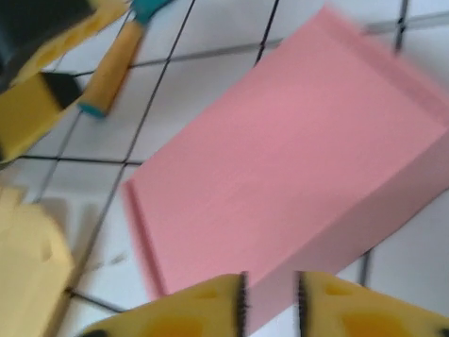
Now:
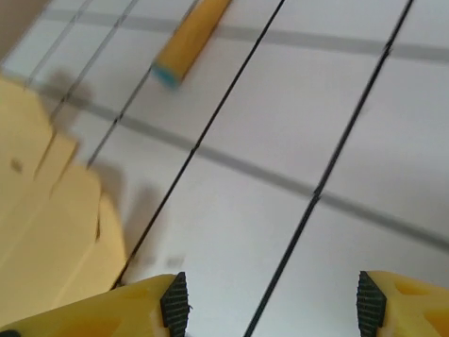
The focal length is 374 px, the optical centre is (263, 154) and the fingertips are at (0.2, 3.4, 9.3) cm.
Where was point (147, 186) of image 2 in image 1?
[88, 205]
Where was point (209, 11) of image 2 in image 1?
[122, 50]
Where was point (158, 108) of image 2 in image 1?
[91, 138]
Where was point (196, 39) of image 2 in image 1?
[114, 75]
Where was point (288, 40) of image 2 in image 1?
[190, 55]
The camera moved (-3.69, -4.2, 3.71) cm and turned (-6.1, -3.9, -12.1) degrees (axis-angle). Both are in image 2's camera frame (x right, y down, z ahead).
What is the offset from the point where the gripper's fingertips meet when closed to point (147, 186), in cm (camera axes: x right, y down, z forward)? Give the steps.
Match in image 1: (88, 205)
Lens distortion: small
Without the rotation = (88, 205) rotated by (6.1, 3.9, 12.1) degrees = (116, 130)
Parallax in y = 130 - 186 = -56 px
Pixels from centre = 130 - 154 = -24 px
Depth = (focal length * move down - pixels from centre * move ahead) / parallax = (374 * (-4.2) - (-24) * 3.71) / (-56) = (-1570.8 - (-89.04)) / (-56) = -1481.76 / (-56) = 26.5 cm
Right of the camera = (x - centre x) * depth / focal length = (147 - 263) * 26.5 / 374 = -8.2 cm
Down from the camera = (y - centre y) * depth / focal length = (186 - 154) * 26.5 / 374 = 2.3 cm
Offset = (right, down, depth) - fingertips = (-8.2, 2.3, 26.5) - (0.2, 3.4, 9.3) = (-8.4, -1.1, 17.2) cm
Is that point where the fingertips would close? no
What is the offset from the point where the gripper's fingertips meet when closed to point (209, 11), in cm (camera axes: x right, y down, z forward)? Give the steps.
Match in image 1: (122, 50)
Lens distortion: small
Without the rotation = (122, 50) rotated by (6.1, 3.9, 12.1) degrees = (175, -17)
Parallax in x = 175 - 209 = -34 px
Pixels from centre = 175 - 263 = -88 px
Depth = (focal length * move right - pixels from centre * move ahead) / parallax = (374 * (-3.69) - (-88) * 3.71) / (-34) = (-1380.06 - (-326.48)) / (-34) = -1053.58 / (-34) = 31.0 cm
Right of the camera = (x - centre x) * depth / focal length = (209 - 263) * 31.0 / 374 = -4.5 cm
Down from the camera = (y - centre y) * depth / focal length = (11 - 154) * 31.0 / 374 = -11.9 cm
Offset = (right, down, depth) - fingertips = (-4.5, -11.9, 31.0) - (0.2, 3.4, 9.3) = (-4.7, -15.3, 21.7) cm
Is that point where the fingertips would close? no
